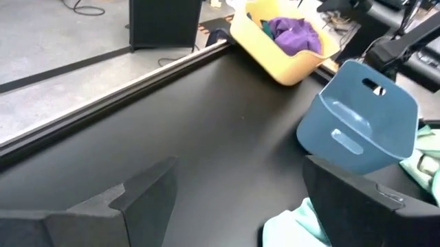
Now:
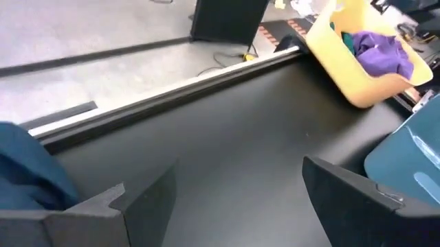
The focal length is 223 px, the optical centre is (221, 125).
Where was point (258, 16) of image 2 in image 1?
[195, 17]
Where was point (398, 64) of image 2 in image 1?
[307, 42]
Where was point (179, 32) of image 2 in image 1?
[118, 43]
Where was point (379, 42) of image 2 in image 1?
[292, 25]
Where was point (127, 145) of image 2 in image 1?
[56, 162]
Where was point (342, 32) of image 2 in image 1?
[261, 20]
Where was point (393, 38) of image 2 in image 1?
[303, 20]
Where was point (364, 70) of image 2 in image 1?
[282, 51]
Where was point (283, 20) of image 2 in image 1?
[221, 17]
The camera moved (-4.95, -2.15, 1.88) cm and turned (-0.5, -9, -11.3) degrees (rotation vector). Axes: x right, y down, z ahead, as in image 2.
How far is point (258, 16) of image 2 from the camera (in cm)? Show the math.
Match in image 1: (195, 17)
Lens distortion: small
With the camera's turn undone = (195, 17) rotated by (0.5, 9, 11.3) degrees = (252, 15)
Shift in x = 252 - 258 = -6 px, too small to triangulate
Estimated depth ≈ 170.6 cm
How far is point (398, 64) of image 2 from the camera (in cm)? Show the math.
Match in image 1: (307, 42)
Lens distortion: small
With the camera's turn undone = (307, 42) rotated by (0.5, 9, 11.3) degrees = (367, 56)
Shift in x = 367 - 398 = -31 px
Pixels from centre = 367 - 221 = 146 px
Depth = (focal length * move right - pixels from centre * move ahead) / shift = (223 * (-4.95) - 146 * 1.88) / (-31) = (-1103.85 - 274.48) / (-31) = -1378.33 / (-31) = 44.5 cm
